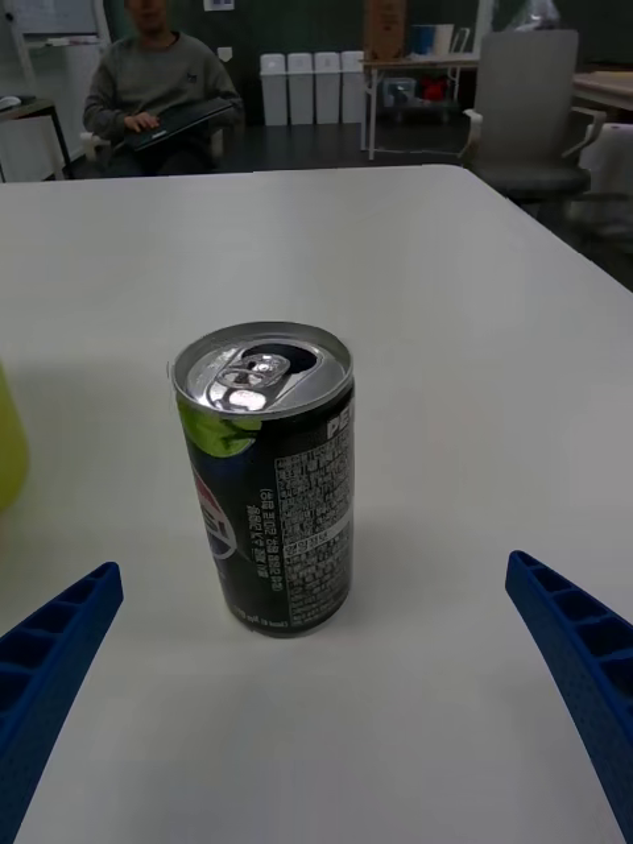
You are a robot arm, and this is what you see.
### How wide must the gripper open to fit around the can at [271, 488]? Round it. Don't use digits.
five centimetres

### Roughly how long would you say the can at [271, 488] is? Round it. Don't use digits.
eleven centimetres

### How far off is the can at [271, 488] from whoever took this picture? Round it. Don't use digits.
fifteen centimetres

